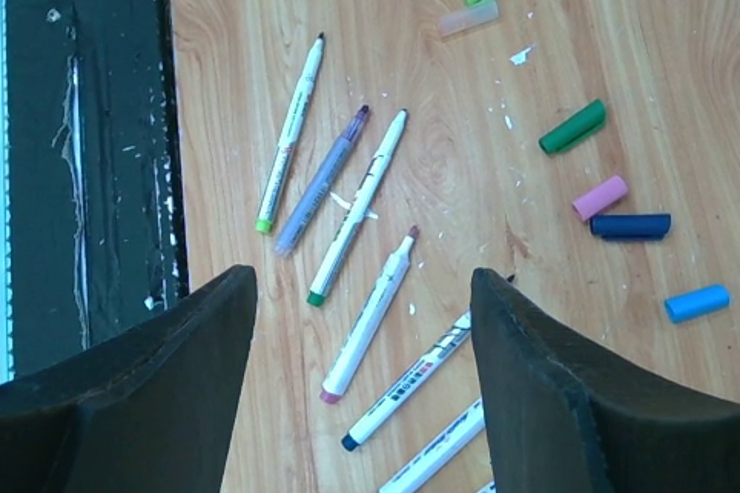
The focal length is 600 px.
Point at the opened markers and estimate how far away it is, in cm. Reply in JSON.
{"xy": [287, 132], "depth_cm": 37.2}
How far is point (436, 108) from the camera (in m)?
0.369
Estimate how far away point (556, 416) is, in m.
0.076
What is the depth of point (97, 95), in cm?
41.0
